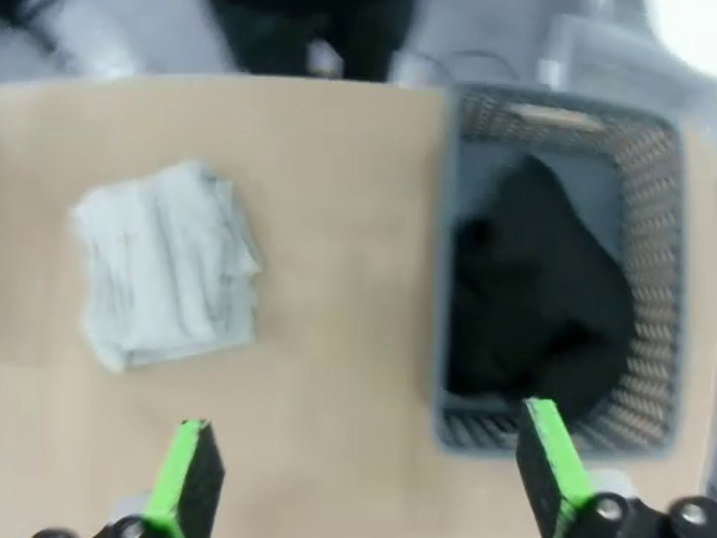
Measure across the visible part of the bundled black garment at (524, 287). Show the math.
Real span: about 13.8 cm
Endpoints: (455, 284), (630, 293)
Span in the image = sqrt((630 - 455)^2 + (293 - 284)^2) = 175 px
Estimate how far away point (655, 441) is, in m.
0.433
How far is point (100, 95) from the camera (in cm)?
52.2
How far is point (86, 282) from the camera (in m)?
0.514
